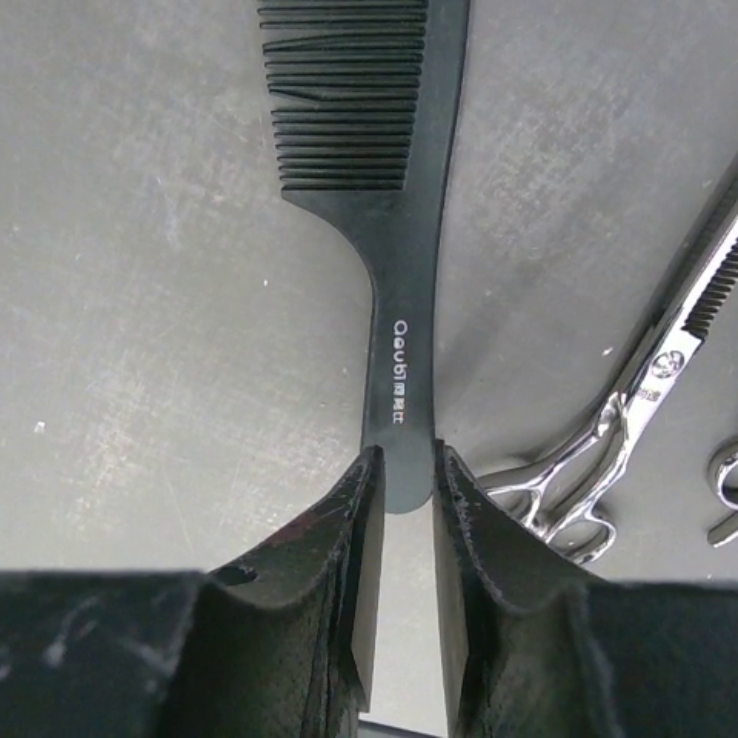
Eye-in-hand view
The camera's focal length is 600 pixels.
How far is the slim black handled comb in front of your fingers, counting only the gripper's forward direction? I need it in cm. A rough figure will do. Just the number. 3
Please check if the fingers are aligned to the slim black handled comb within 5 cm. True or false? False.
